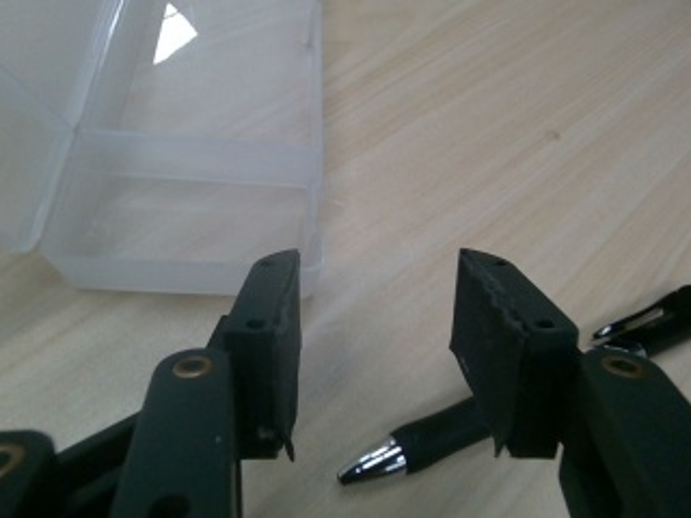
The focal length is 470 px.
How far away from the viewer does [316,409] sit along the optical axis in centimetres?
12.7

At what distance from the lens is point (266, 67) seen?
0.186 m

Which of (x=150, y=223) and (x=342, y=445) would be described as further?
(x=150, y=223)

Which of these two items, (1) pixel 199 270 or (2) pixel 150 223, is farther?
(2) pixel 150 223

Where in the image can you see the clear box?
(188, 203)

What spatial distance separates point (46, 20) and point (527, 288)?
0.201 metres

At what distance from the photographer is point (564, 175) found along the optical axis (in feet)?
0.608

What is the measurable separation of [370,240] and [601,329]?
0.079m

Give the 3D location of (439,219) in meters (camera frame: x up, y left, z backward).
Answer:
(0.014, -0.033, -0.165)

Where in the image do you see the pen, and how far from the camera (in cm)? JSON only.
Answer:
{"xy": [445, 432], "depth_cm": 12.2}

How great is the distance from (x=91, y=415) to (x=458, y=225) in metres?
0.126

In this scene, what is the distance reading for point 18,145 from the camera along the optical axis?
14.8 centimetres

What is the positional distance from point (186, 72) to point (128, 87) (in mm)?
22

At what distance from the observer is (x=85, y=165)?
149mm

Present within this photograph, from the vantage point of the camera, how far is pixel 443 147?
0.182 m

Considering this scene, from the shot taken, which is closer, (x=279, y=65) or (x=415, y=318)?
(x=415, y=318)

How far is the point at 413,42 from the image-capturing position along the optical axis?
0.209 m

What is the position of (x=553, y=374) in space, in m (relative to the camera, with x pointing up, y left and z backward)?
(-0.018, -0.032, -0.072)

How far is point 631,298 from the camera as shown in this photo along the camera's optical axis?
162mm
